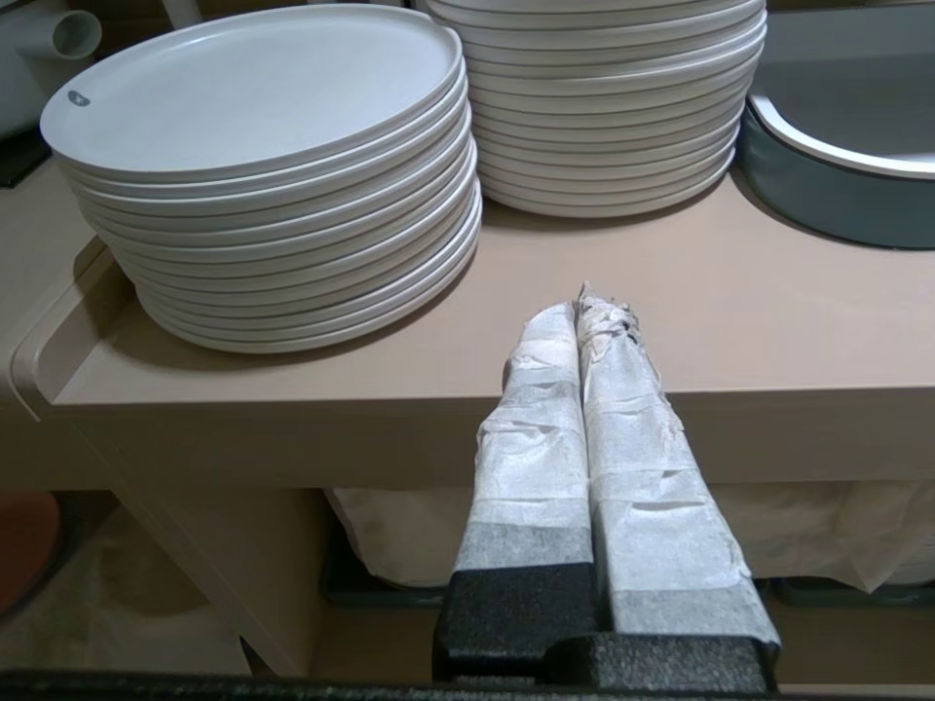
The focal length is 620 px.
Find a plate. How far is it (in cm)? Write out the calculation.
Location: (221, 91)
Edge pixels: (46, 139), (459, 47)
Apparent size = √((459 - 46)² + (139 - 47)²) = 423 px
True size ≈ 22.8 cm
Distance from the camera = focal length · true size / apparent size = 620 · 22.8 / 423 = 33.4 cm
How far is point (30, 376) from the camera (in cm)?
34.3
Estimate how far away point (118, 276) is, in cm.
40.9
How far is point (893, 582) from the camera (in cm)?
68.4
